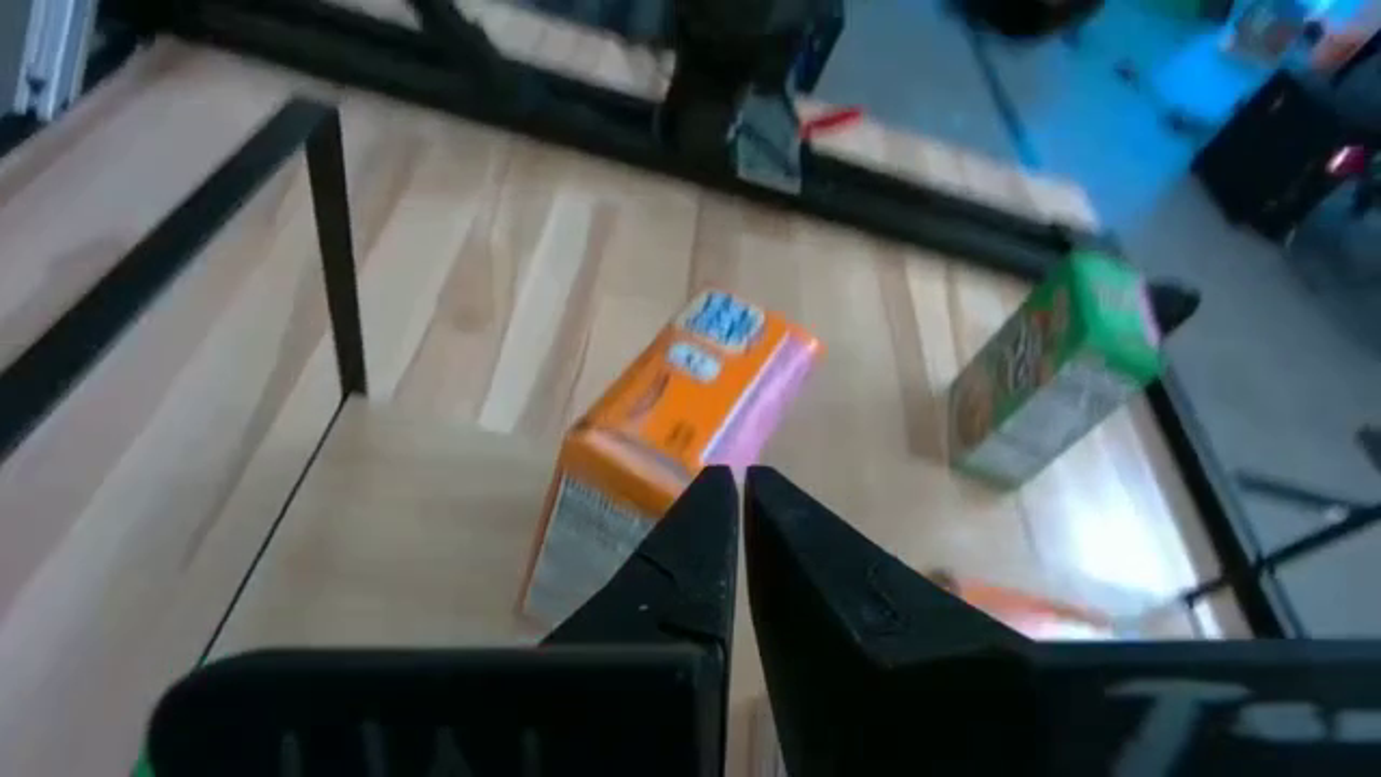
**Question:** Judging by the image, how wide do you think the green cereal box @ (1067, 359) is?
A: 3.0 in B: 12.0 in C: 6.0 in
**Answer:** A: 3.0 in

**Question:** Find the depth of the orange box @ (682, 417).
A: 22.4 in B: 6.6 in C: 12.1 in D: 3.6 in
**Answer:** B: 6.6 in

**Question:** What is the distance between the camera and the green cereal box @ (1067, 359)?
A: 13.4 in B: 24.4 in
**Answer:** A: 13.4 in

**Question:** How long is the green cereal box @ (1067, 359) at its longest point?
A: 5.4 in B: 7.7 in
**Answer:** A: 5.4 in

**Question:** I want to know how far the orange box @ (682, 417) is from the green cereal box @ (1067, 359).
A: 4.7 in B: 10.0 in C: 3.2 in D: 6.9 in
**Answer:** B: 10.0 in

